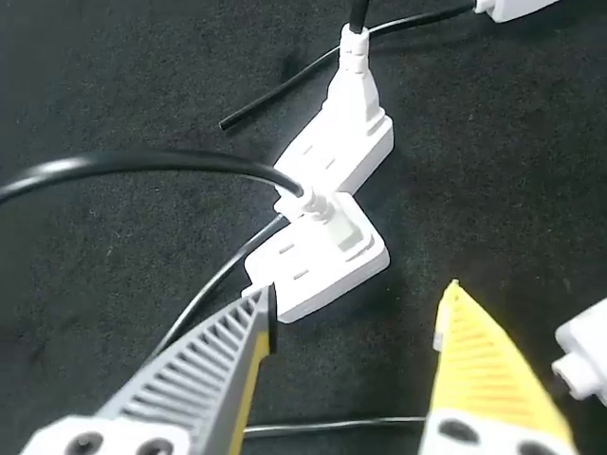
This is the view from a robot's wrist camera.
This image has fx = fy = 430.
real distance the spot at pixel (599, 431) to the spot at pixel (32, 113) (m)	0.302
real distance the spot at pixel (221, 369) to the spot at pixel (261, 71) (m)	0.166
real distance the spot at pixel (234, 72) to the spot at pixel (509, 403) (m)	0.193
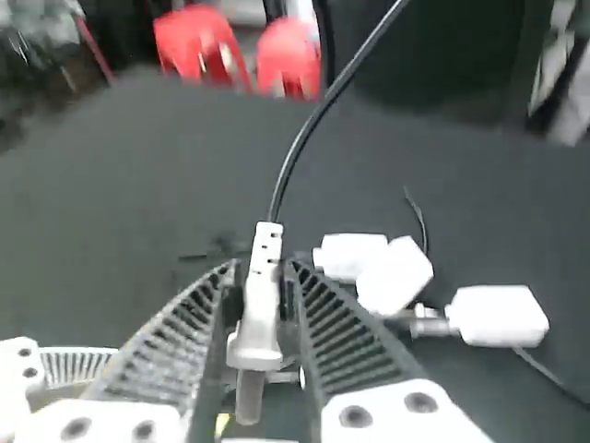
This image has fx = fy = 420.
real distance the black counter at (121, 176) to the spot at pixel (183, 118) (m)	0.129
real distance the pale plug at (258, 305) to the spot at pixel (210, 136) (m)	0.431
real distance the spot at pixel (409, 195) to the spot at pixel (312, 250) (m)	0.106
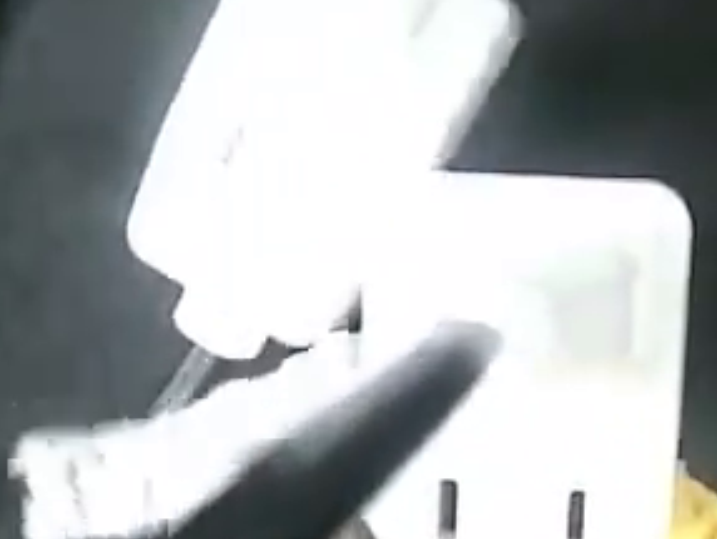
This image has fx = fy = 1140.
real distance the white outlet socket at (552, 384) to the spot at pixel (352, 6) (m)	0.046
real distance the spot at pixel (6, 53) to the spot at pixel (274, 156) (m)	0.052
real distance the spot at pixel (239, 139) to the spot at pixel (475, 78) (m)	0.028
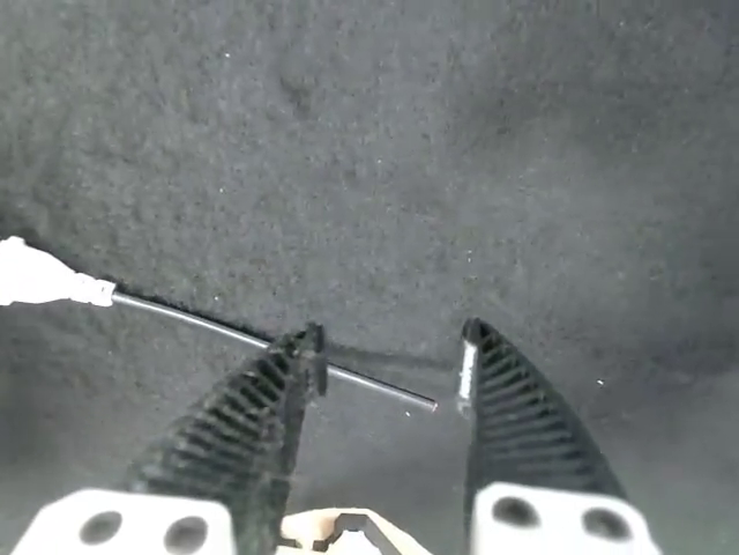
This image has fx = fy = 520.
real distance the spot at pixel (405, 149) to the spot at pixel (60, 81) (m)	0.110
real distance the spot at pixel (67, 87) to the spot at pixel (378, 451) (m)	0.187
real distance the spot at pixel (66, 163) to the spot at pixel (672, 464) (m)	0.271
